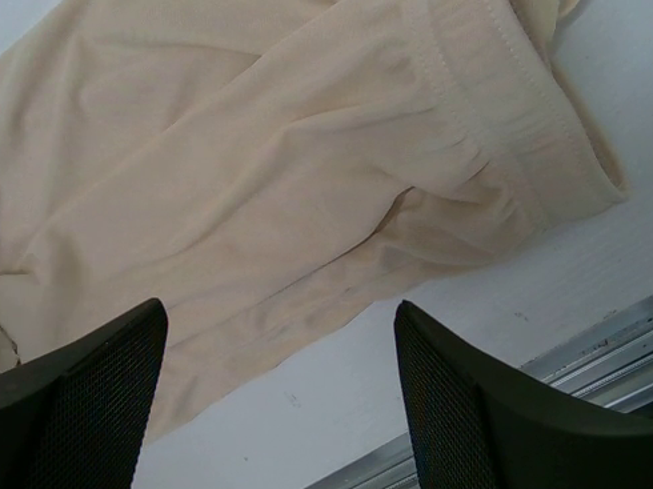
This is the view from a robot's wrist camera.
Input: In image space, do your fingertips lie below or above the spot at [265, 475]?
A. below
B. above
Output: B. above
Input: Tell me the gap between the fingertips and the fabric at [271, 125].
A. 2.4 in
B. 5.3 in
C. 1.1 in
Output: B. 5.3 in
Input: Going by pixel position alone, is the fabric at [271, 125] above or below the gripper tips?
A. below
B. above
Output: B. above
